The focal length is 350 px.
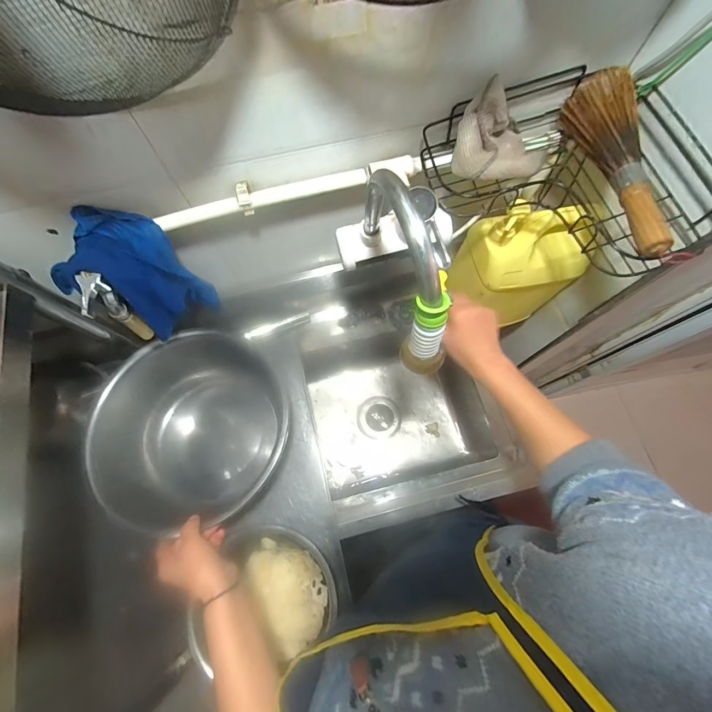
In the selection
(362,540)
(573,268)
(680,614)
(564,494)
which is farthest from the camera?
(362,540)

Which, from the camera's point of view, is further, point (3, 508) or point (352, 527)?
point (352, 527)

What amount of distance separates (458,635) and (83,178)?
0.595 meters

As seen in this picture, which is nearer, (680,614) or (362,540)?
(680,614)

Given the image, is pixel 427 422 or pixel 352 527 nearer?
pixel 352 527

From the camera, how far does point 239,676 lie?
375 mm

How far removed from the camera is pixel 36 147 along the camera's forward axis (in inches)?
14.66

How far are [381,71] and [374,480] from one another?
80.0 cm

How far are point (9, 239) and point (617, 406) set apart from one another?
6.667ft

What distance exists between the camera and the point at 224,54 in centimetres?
33.5

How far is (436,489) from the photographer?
663 mm

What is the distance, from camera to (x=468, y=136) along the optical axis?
0.426m

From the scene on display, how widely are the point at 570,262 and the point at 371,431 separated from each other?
0.571 metres

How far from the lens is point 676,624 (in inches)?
6.32

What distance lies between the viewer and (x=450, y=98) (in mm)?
431

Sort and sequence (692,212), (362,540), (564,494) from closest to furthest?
1. (564,494)
2. (692,212)
3. (362,540)

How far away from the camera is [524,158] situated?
0.446 meters

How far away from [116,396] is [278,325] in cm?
31.1

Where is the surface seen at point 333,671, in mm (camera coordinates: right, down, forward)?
(-19, 270, 300)

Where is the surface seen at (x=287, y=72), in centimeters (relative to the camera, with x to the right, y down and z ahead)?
(-7.1, -29.4, 36.3)

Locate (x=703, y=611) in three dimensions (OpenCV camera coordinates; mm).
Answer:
(156, 115, 157)

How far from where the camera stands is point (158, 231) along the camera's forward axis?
46.5 cm

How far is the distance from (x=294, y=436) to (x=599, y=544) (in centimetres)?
53.2
